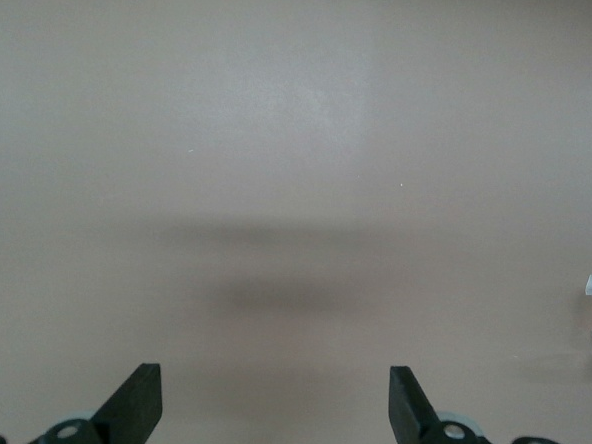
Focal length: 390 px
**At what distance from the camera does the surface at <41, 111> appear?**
47.2 cm

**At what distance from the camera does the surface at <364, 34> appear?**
47.2 cm

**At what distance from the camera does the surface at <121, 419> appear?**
11.8 cm

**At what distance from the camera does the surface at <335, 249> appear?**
51.6 cm

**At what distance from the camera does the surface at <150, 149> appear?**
48.4 cm

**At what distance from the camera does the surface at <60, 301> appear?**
51.2 cm

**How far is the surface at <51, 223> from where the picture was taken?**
49.4 cm

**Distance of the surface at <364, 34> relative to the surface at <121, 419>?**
47.7 cm

